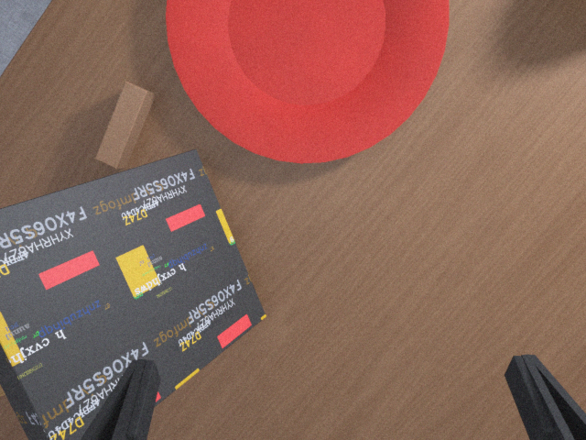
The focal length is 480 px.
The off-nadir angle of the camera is 9°.
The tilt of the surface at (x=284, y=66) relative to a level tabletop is 0°.
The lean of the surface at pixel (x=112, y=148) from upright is 90°.
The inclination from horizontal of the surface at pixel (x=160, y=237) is 55°.
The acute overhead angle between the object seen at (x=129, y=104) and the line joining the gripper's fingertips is 64°.
